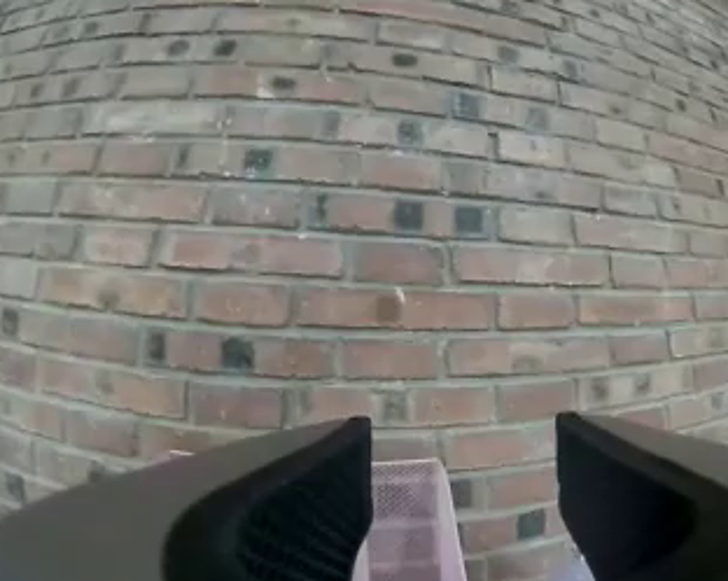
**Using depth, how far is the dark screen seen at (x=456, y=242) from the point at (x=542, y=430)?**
The camera can't see the dark screen from here.

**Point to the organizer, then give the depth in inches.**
(x=416, y=544), 15.8 inches

